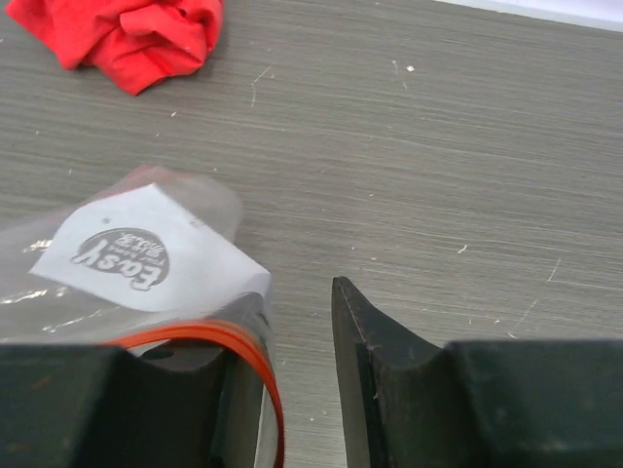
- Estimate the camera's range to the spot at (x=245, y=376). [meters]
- Its depth is about 0.085 m.
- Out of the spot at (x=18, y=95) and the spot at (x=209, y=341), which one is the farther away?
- It would be the spot at (x=18, y=95).
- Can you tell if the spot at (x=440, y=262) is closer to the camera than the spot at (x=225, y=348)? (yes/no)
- no
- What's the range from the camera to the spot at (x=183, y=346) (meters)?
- Maybe 0.082 m.
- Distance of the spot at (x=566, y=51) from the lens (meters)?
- I'd say 0.449 m.
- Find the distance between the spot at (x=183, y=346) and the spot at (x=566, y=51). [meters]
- Looks like 0.553 m.
